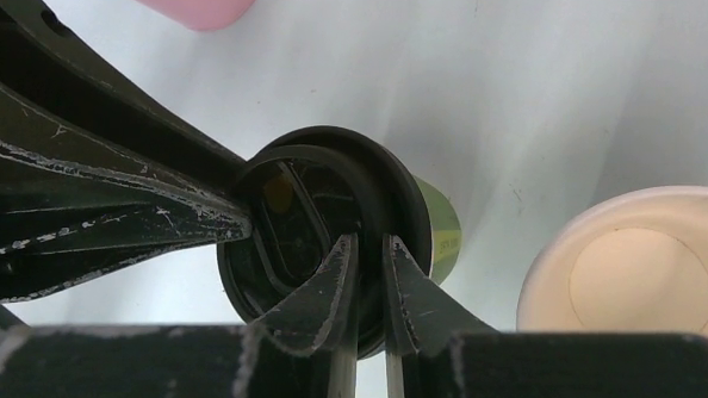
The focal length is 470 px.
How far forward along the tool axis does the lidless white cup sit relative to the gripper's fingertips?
~1.3 inches.

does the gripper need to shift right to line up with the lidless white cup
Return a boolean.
True

